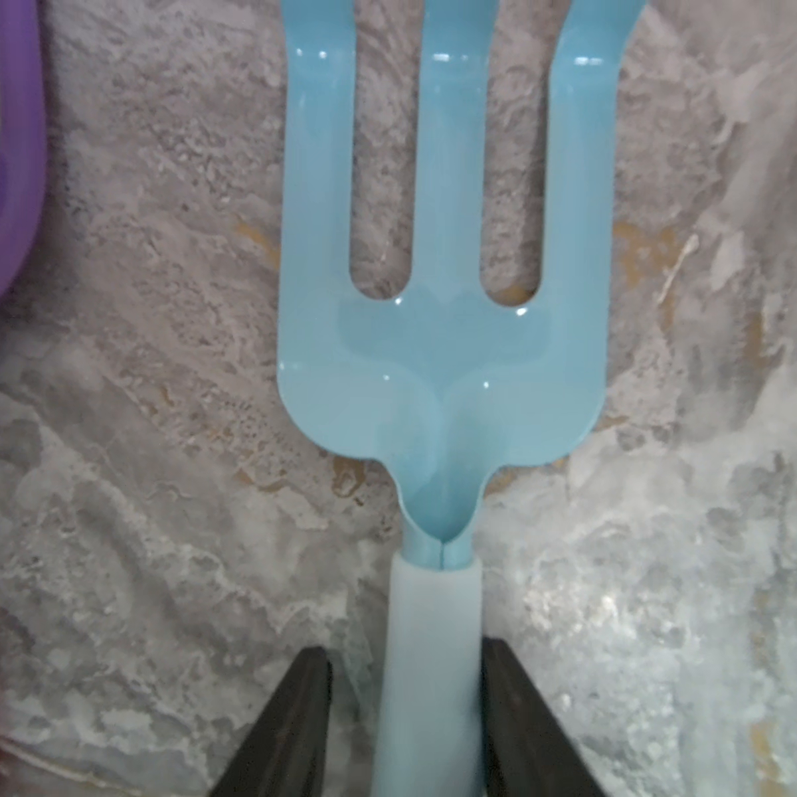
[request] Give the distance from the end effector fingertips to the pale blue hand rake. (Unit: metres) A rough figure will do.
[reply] 0.06 meters
